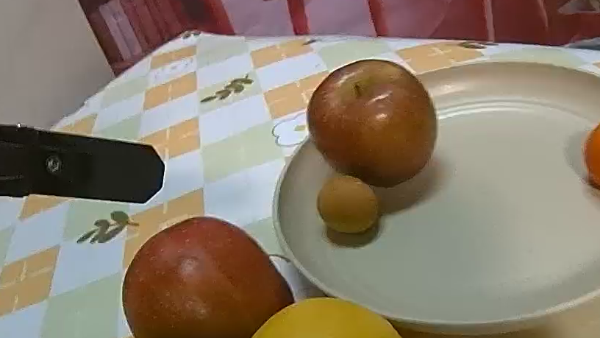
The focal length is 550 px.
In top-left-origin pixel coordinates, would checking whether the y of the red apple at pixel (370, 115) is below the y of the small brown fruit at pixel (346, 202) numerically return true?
yes
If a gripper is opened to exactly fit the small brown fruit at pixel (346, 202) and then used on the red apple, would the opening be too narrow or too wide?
too narrow
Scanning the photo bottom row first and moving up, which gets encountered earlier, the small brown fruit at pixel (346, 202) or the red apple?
the small brown fruit
